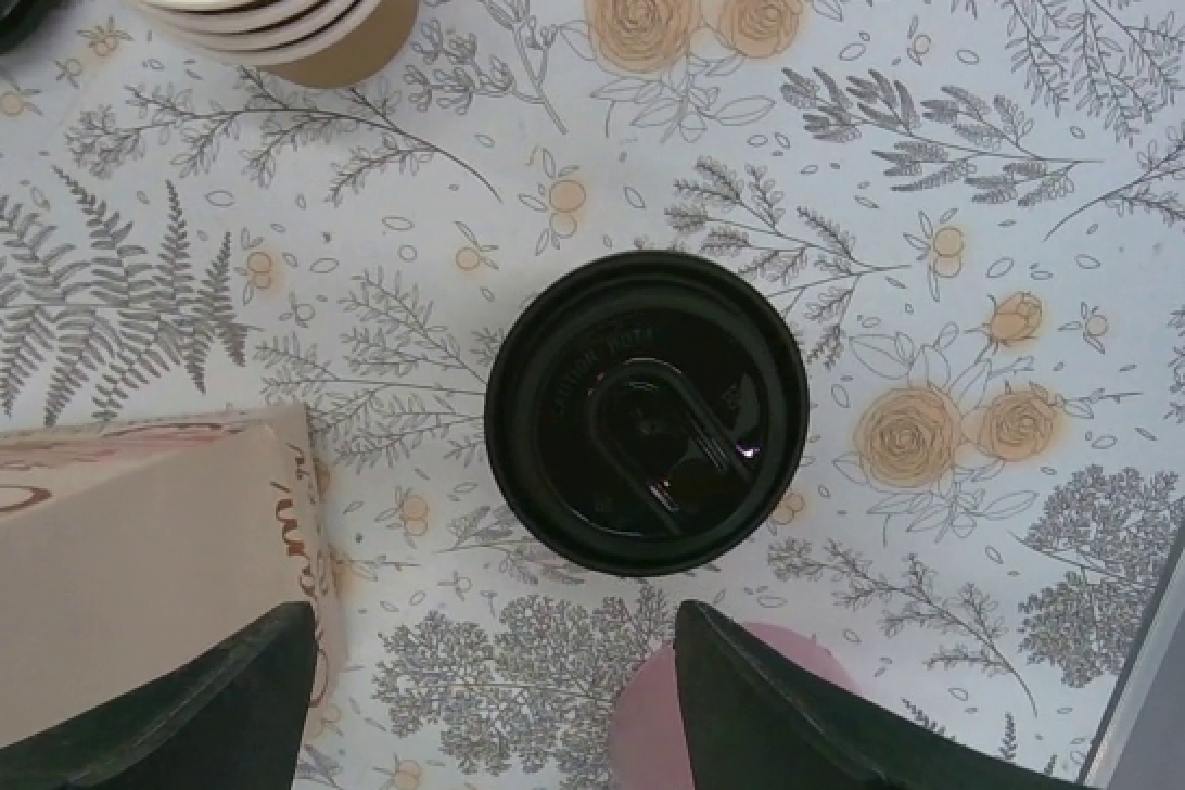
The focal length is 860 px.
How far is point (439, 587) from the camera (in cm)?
34.6
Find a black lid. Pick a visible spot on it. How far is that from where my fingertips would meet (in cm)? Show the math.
Where the fingertips would meet: pixel (492, 620), depth ≈ 14.9 cm
Black lid: pixel (645, 402), depth ≈ 22.4 cm
Forward = object depth − fingertip depth = 22.4 − 14.9 = 7.5 cm
Right of the fingertips ≈ 4.0 cm
Down from the fingertips ≈ -4.8 cm
Straight-line distance = √(forward² + right² + down²) = √(7.5² + 4.0² + (-4.8)²) = 9.8 cm
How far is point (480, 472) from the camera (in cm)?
33.4
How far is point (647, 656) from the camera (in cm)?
34.8
